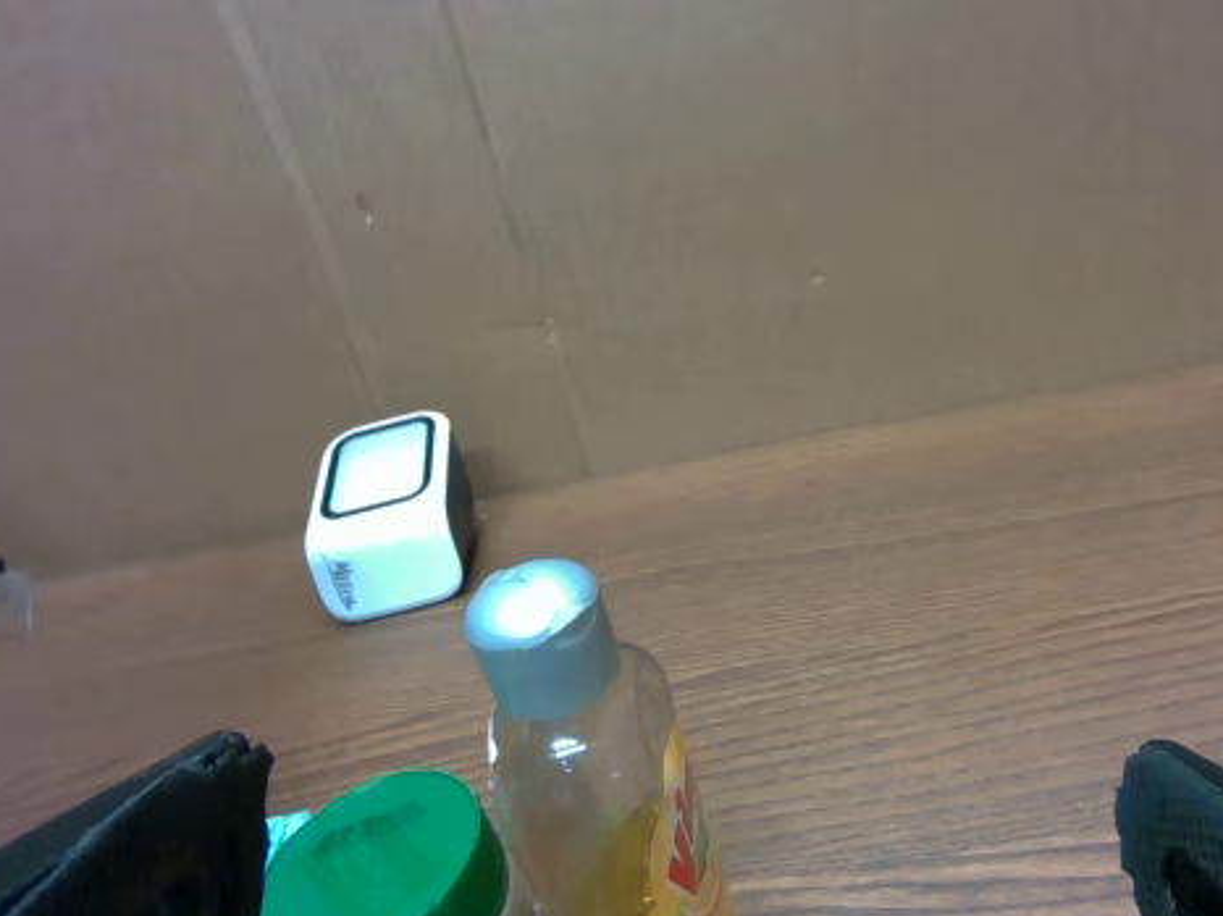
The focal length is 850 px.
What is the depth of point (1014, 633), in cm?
38.9
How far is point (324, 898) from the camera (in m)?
0.230
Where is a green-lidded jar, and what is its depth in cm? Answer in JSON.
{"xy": [392, 875], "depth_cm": 23.2}
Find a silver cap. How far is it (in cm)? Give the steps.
Position in the image: (539, 625)
Edges: (517, 565), (567, 715)
Size in pixels = sqrt((567 - 517)^2 + (715 - 565)^2) = 158 px
True size: about 3.5 cm
Depth = focal length * true size / size in pixels = 850 * 3.5 / 158 = 18.8 cm
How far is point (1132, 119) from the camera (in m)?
0.528
